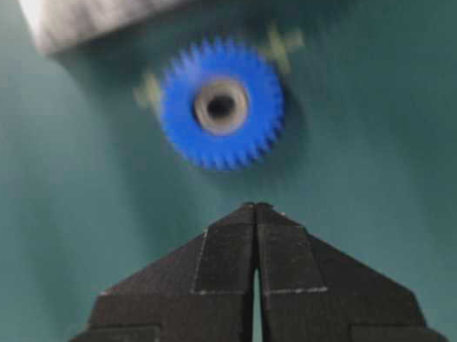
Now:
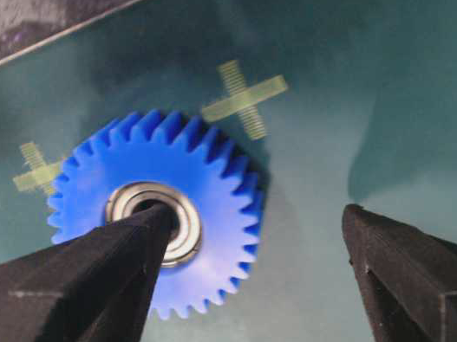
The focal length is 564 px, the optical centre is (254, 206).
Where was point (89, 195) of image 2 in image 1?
[186, 85]
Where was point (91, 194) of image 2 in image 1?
[187, 85]
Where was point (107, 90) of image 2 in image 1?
[202, 42]
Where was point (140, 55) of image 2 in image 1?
[224, 22]
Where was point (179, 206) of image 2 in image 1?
[238, 94]
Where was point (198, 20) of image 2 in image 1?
[258, 4]
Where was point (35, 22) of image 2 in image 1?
out of view
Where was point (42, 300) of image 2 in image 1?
on the gripper
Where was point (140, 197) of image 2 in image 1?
[215, 89]
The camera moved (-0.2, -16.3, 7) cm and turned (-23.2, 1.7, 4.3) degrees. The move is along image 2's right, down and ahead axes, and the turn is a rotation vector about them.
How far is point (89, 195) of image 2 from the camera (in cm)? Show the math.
Same point in image 1: (186, 85)
Lens distortion: small
Without the rotation = (186, 85) rotated by (23.2, -1.7, -4.3) degrees = (133, -187)
Shift in y = -187 - 195 = -382 px
Pixels from centre = -187 - 206 = -393 px
Depth = (focal length * move down - pixels from centre * move ahead) / shift = (564 * (-16.3) - (-393) * 7) / (-382) = (-9193.2 - (-2751)) / (-382) = -6442.2 / (-382) = 16.9 cm
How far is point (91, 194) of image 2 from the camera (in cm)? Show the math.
Same point in image 1: (187, 85)
Lens distortion: small
Without the rotation = (187, 85) rotated by (23.2, -1.7, -4.3) degrees = (134, -187)
Shift in y = -187 - 194 = -381 px
Pixels from centre = -187 - 206 = -393 px
Depth = (focal length * move down - pixels from centre * move ahead) / shift = (564 * (-16.3) - (-393) * 7) / (-381) = (-9193.2 - (-2751)) / (-381) = -6442.2 / (-381) = 16.9 cm
